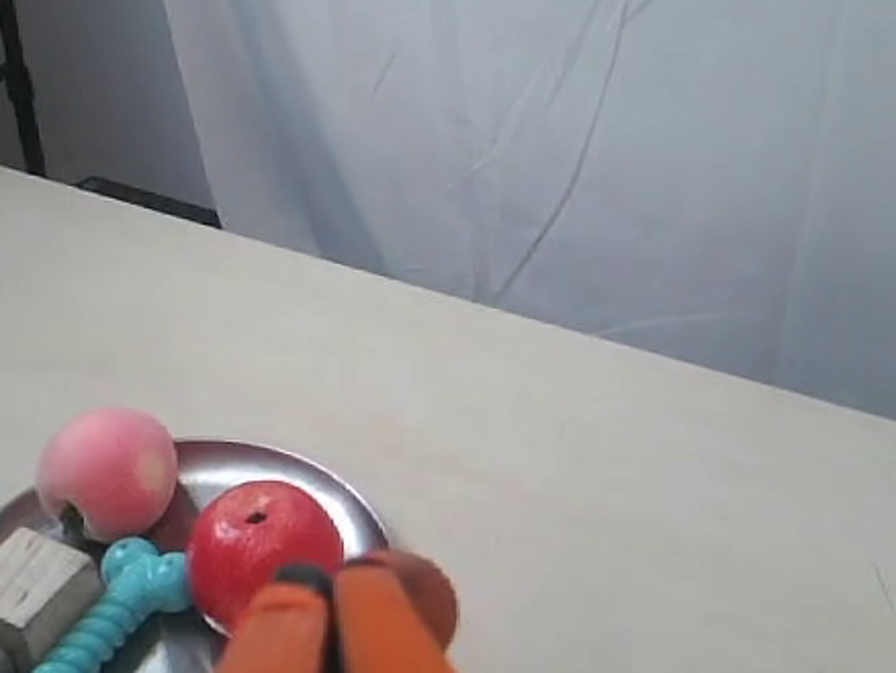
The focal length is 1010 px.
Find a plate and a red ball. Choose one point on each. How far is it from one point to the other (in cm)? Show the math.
Plate: pixel (359, 510), depth ≈ 57.0 cm
Red ball: pixel (260, 545), depth ≈ 48.2 cm
Difference in the image plane ≈ 4.9 cm
Depth difference = 57.0 − 48.2 = 8.8 cm
Straight-line distance = √(difference in the image plane² + depth difference²) = √(4.9² + 8.8²) = 10.1 cm
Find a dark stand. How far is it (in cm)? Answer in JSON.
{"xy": [3, 25], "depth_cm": 100.3}
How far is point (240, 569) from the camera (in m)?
0.480
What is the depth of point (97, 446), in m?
0.555
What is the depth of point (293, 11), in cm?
88.6
